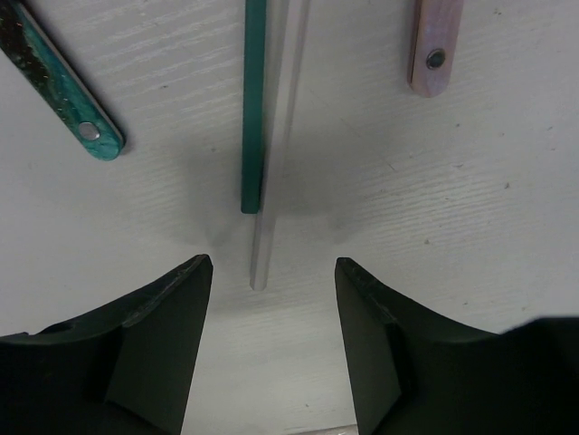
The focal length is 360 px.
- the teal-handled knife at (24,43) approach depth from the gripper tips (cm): 1.8
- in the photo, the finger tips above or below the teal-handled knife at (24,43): below
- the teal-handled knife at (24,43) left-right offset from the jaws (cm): left: 6.7
